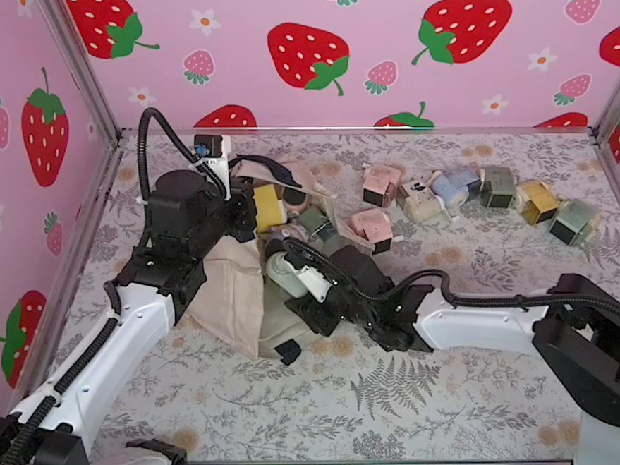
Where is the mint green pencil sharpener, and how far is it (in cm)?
(576, 223), 100.6 cm
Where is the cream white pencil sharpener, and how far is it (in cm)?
(422, 203), 105.4 cm
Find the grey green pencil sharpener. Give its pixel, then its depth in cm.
(499, 185), 106.2 cm
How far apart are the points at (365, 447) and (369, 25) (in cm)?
78.2
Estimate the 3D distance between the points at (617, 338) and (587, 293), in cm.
5.0
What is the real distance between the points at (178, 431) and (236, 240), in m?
0.324
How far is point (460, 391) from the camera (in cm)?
85.7
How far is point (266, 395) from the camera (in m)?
0.856
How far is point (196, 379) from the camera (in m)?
0.872
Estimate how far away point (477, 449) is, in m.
0.801
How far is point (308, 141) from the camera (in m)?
1.219
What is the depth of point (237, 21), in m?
1.057
